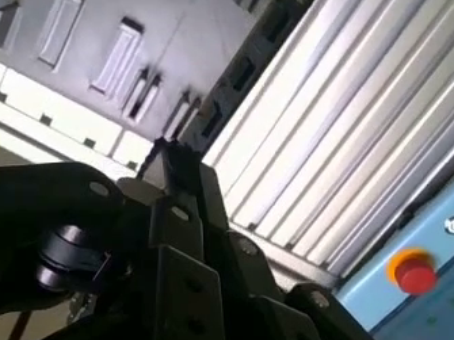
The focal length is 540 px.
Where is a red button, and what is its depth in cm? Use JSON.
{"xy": [415, 272], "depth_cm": 41.6}
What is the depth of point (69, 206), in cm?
10.0
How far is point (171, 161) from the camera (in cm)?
15.0
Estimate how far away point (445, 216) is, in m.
0.413
